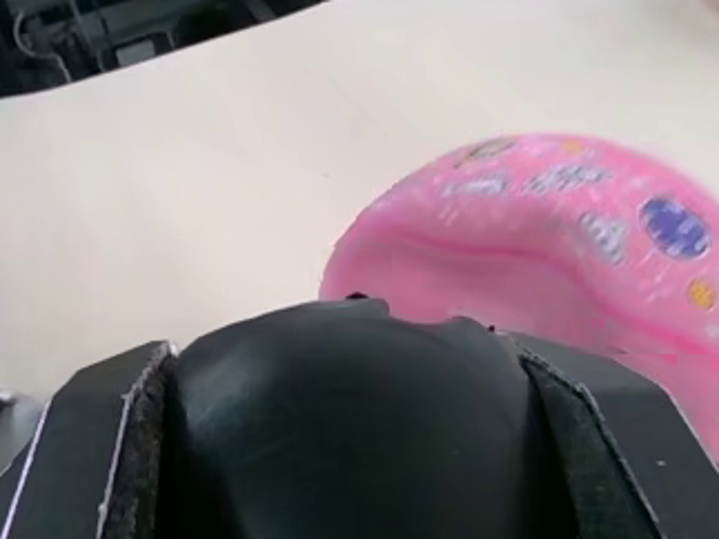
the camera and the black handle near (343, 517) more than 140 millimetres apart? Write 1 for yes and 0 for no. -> 0
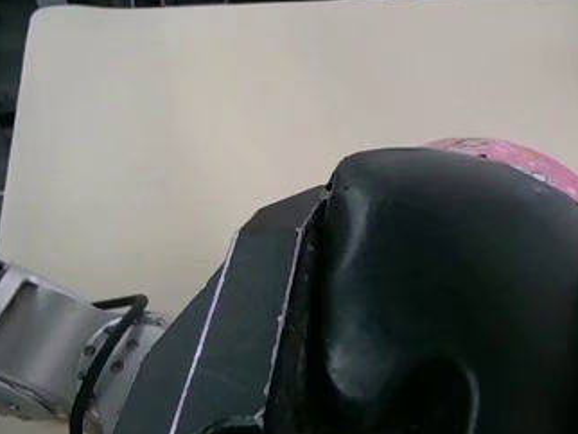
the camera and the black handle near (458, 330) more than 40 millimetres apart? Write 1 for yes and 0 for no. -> 1
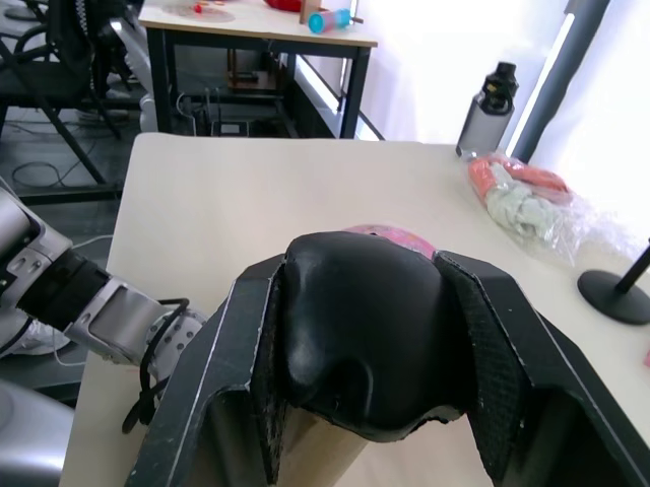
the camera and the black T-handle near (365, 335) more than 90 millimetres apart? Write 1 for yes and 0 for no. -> 0
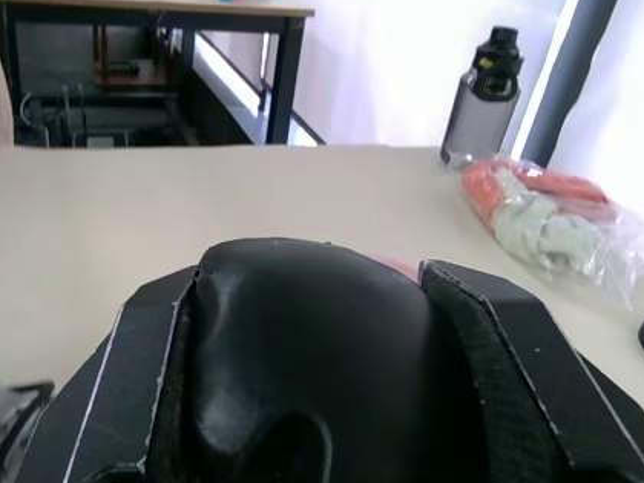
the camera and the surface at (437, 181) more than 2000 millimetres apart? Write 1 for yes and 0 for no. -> 0
